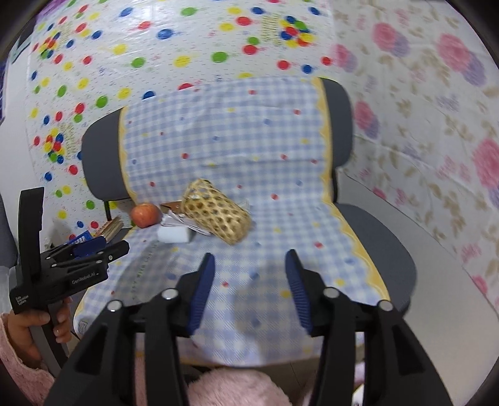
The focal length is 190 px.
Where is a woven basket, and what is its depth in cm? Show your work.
Pixel: (203, 203)
Opposite edges: (204, 227), (227, 197)
Apparent span = √((227 − 204)² + (227 − 197)²) = 38 px
True span ≈ 7.5 cm
Depth = focal length × true span ÷ apparent span = 190 × 7.5 ÷ 38 = 37.5 cm
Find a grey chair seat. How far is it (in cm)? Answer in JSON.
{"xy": [390, 257], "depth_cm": 28.3}
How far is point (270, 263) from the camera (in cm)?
32.8
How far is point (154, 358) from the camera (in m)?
0.042
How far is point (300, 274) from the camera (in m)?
0.091
